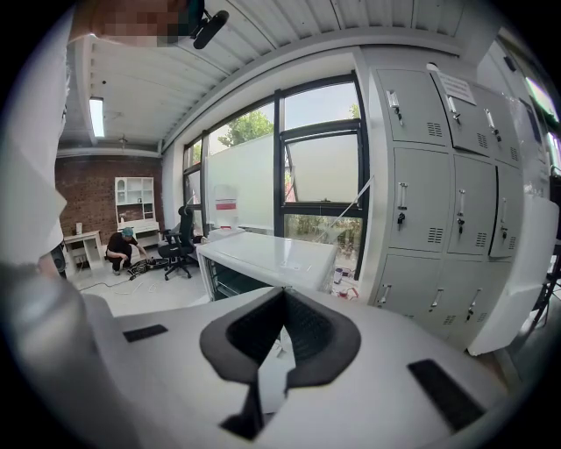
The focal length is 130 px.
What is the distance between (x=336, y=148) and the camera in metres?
1.245

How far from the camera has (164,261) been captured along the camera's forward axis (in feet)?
6.669

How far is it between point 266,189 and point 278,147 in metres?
0.540

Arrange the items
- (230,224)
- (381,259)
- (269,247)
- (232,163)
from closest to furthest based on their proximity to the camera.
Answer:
1. (269,247)
2. (381,259)
3. (230,224)
4. (232,163)

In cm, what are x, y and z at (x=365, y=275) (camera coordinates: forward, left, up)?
(74.7, -54.1, -34.1)

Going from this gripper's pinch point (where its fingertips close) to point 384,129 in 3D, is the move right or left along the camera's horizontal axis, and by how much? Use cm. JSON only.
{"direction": "right", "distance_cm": 43.7}

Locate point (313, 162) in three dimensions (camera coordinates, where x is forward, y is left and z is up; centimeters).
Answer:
(140.8, -34.8, 68.8)

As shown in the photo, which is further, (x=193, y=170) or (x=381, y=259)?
(x=193, y=170)

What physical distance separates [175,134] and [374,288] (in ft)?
13.623

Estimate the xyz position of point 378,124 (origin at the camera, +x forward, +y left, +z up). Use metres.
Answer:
(0.506, -0.497, 0.512)

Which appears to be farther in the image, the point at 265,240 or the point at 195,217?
the point at 195,217

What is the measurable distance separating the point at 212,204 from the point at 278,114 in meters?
1.917

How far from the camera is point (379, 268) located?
500 mm

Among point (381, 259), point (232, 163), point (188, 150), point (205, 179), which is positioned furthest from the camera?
point (188, 150)

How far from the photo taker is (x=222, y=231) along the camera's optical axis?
1291 millimetres

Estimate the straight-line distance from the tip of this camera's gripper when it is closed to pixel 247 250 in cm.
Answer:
32.4

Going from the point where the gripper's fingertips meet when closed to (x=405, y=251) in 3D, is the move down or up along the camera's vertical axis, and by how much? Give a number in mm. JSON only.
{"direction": "down", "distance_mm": 66}

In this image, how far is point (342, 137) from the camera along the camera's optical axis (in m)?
1.182

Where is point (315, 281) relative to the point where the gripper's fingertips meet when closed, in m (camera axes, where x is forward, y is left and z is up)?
(0.148, -0.073, -0.067)

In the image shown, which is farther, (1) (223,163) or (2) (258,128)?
(1) (223,163)

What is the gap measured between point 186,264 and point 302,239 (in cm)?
218.0

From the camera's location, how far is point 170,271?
1825 millimetres

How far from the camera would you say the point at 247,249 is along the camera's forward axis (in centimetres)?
42.0

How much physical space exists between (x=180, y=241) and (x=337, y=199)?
8.343 feet

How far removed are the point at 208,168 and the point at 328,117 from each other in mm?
2283

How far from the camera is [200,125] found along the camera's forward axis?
6.550 feet

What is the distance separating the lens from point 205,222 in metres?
2.491
